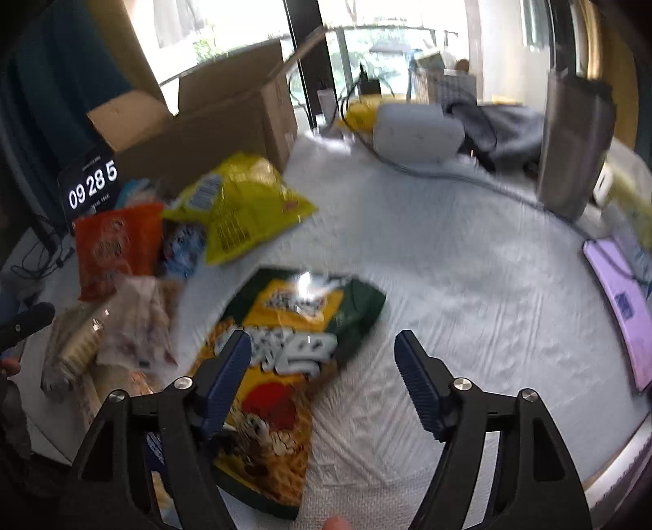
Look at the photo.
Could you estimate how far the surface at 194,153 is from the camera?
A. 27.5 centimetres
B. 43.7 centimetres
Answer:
A. 27.5 centimetres
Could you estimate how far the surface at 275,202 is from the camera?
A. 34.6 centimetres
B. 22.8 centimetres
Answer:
B. 22.8 centimetres
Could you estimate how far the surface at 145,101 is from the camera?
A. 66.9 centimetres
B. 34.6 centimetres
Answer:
B. 34.6 centimetres
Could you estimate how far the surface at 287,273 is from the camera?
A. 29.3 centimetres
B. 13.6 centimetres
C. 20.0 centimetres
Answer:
C. 20.0 centimetres
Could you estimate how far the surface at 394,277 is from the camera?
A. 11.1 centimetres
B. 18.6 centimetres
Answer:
B. 18.6 centimetres
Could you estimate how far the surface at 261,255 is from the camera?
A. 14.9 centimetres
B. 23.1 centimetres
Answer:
B. 23.1 centimetres
